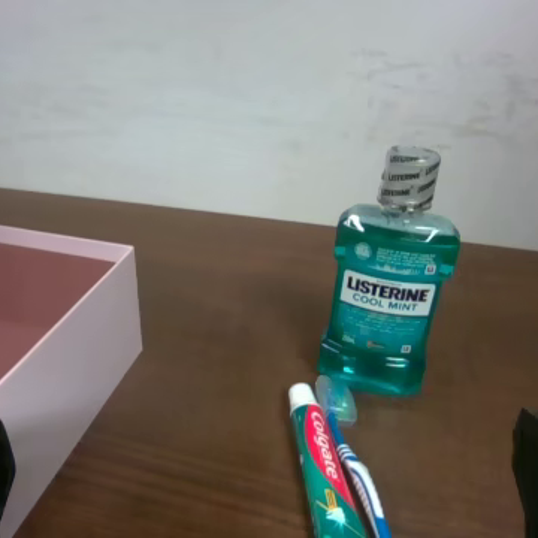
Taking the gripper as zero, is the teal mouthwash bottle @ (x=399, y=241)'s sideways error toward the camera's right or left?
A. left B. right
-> B
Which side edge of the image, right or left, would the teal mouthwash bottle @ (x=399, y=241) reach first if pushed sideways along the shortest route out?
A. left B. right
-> B
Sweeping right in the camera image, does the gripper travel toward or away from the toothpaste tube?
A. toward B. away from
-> A
